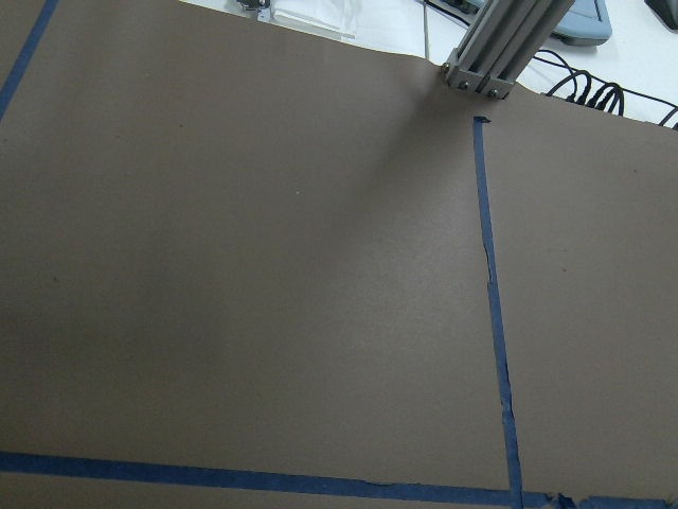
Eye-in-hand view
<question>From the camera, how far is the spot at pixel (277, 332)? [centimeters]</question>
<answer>It's about 34 cm away.</answer>
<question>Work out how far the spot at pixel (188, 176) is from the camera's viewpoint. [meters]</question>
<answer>Its depth is about 0.38 m.</answer>
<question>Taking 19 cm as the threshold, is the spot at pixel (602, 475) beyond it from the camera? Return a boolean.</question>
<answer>true</answer>
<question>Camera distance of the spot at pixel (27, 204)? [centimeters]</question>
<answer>34 cm or so.</answer>
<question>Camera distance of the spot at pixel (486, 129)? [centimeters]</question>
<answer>Looks like 49 cm.</answer>
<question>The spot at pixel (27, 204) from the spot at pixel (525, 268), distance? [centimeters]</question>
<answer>Somewhere around 39 cm.</answer>
